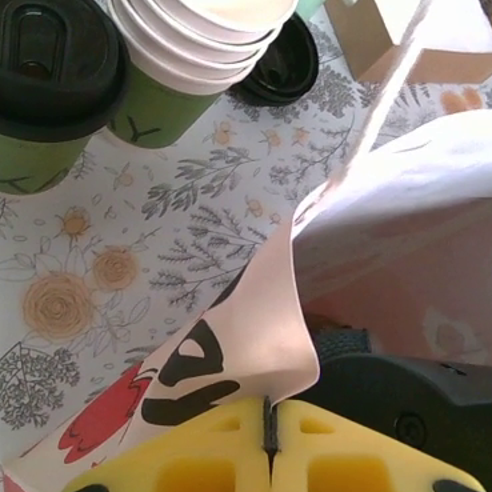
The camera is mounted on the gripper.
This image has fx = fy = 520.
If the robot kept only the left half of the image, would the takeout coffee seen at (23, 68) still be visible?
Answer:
Yes.
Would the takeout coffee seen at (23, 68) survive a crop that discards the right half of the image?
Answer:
Yes.
